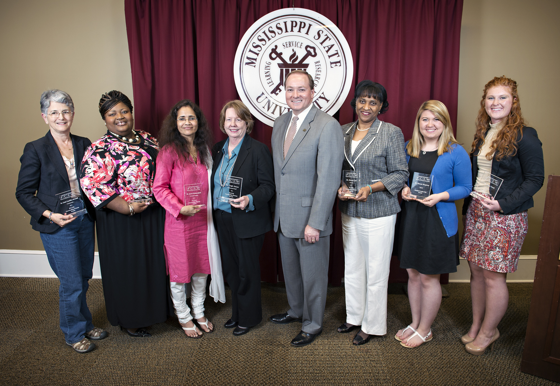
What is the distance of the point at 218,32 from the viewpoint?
8.55 feet

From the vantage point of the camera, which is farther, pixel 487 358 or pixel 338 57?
pixel 338 57

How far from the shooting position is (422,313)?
6.82 ft

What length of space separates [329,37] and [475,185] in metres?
1.59

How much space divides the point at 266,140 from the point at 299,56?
747mm

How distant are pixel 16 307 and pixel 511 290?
4.32 meters

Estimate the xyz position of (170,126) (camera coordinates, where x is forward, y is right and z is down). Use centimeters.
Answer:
(203, -71, -43)

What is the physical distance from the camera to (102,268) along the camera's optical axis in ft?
6.89

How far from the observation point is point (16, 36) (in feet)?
9.49

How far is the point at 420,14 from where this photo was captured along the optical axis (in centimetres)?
255

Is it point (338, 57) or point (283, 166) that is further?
point (338, 57)

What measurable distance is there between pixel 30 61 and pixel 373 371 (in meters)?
3.83

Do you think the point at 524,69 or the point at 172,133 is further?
the point at 524,69

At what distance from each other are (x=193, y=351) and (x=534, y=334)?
2.05 metres

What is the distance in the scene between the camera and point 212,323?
2.36 m

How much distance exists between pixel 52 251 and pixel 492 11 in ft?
12.9

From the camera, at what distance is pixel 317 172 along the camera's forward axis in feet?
6.21

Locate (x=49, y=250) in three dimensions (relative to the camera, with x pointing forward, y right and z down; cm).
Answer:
(198, -147, 36)

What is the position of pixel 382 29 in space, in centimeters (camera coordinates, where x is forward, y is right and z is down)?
(255, 83, -134)

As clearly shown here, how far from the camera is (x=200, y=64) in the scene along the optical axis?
262 centimetres

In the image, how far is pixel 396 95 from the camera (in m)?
2.62
